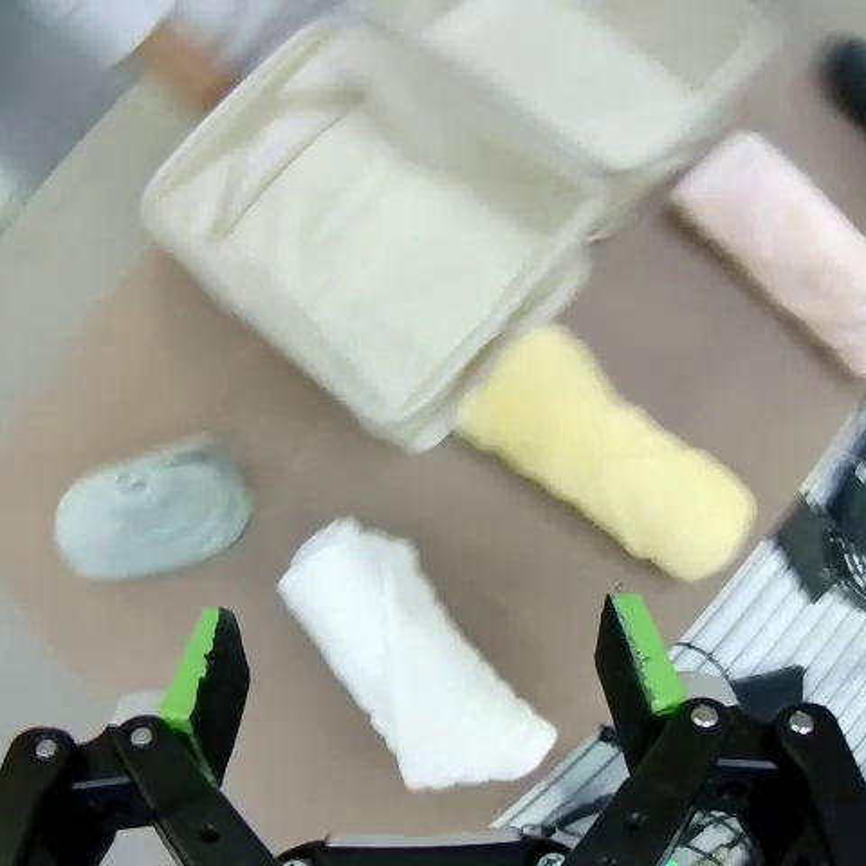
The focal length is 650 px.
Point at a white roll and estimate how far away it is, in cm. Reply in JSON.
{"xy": [453, 726], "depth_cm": 43.8}
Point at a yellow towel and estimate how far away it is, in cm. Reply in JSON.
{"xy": [545, 414], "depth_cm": 45.2}
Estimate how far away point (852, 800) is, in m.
0.068
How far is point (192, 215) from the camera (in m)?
0.501
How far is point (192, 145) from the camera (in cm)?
45.6
